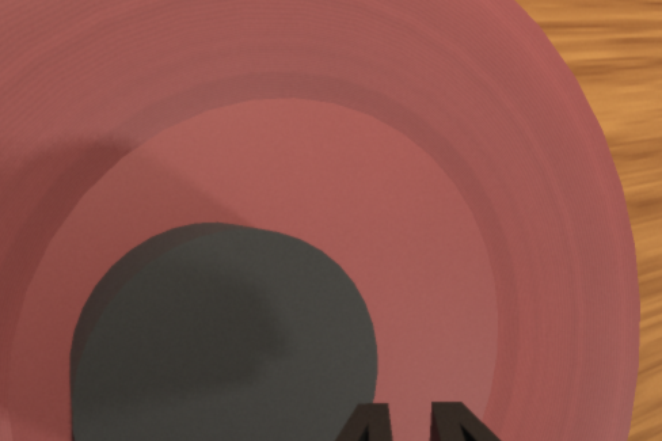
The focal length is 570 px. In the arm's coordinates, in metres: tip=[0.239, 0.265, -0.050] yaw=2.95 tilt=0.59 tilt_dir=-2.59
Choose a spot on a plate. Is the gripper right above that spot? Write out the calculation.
Plate: pixel (261, 116)
Spot straight below the gripper: (355, 391)
Offset right in the picture ~ -0.009 m
Offset up in the picture ~ 0.054 m
Picture right, in the arm's axes = (cos(yaw), sin(yaw)) = (cos(2.95), sin(2.95)) = (-0.982, 0.190)
Picture up, in the arm's axes = (-sin(yaw), cos(yaw)) = (-0.190, -0.982)
Move = offset right * picture right + offset up * picture up = -0.009 * (-0.982, 0.190) + 0.054 * (-0.190, -0.982) = (-0.001, -0.055) m
Goal = tip + move = (0.239, 0.265) + (-0.001, -0.055) = (0.238, 0.210) m
Length of the move = sqrt((-0.001)**2 + (-0.055)**2) = 0.055 m
Lined up (within 0.02 m)? 0.055 >= 0.02, so no
